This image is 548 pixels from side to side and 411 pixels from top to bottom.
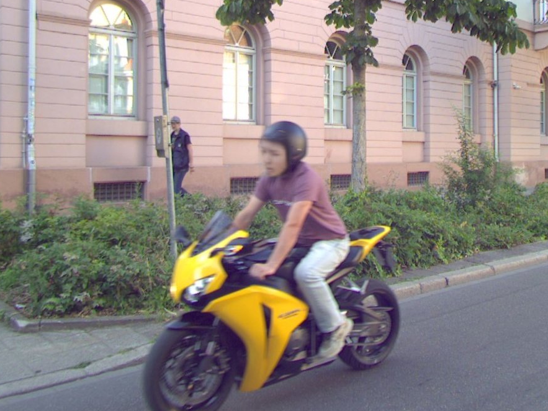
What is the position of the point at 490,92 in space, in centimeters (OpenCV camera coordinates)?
(724, -363, 2000)

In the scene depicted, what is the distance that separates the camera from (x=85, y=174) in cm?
1149

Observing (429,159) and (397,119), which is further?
(429,159)

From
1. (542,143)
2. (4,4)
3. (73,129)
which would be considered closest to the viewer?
(4,4)

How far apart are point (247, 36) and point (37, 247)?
8.62 metres

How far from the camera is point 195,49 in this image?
42.1 ft

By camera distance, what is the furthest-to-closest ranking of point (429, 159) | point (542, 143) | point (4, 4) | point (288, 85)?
1. point (542, 143)
2. point (429, 159)
3. point (288, 85)
4. point (4, 4)

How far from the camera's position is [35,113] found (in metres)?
10.9

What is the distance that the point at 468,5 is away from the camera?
768cm

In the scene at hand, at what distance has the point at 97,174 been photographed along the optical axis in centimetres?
1165

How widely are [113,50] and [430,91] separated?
9847mm

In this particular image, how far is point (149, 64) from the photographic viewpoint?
12391 millimetres

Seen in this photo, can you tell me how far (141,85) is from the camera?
12.4m

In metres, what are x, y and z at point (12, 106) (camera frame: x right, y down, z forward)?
(-4.48, -1.65, 10.71)

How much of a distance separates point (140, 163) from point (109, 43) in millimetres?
2358

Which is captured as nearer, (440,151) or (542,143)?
(440,151)

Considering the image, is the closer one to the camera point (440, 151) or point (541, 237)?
point (541, 237)

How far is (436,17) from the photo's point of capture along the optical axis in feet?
28.9

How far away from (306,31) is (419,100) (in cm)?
510

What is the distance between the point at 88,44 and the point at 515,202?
8774 millimetres

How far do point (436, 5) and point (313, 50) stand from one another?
6.28m

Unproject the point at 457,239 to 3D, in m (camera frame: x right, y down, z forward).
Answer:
(2.67, 0.47, 8.96)

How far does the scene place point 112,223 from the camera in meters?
6.85
